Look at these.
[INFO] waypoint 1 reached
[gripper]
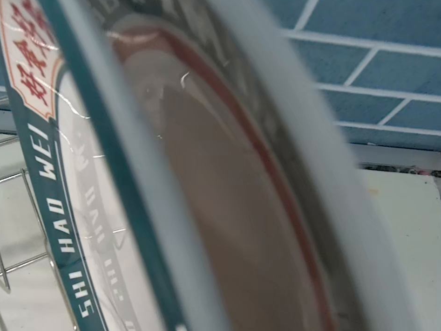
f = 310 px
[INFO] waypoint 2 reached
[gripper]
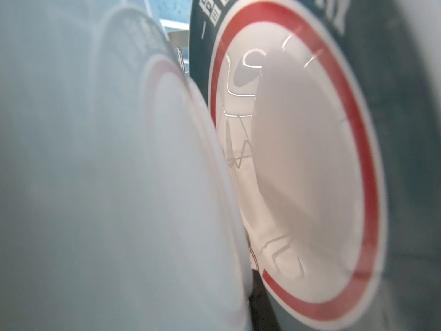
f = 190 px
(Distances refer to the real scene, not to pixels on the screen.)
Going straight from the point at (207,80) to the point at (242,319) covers 6.0 inches.
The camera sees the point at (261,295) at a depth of 2.8 inches.
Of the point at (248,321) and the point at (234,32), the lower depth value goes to the point at (248,321).
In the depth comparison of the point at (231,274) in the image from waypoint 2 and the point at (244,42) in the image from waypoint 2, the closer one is the point at (231,274) in the image from waypoint 2.
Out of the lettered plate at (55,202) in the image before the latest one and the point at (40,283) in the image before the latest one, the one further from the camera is the point at (40,283) in the image before the latest one.
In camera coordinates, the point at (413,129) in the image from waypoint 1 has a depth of 14.0 inches.
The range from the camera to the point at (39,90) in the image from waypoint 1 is 4.9 inches.
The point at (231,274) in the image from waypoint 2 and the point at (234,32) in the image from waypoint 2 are 4.9 inches apart.
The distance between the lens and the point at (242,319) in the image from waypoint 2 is 2.5 inches.
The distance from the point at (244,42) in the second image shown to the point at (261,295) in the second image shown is 4.8 inches.
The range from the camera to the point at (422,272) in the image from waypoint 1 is 11.4 inches.
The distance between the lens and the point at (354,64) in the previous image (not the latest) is 10.9 inches.
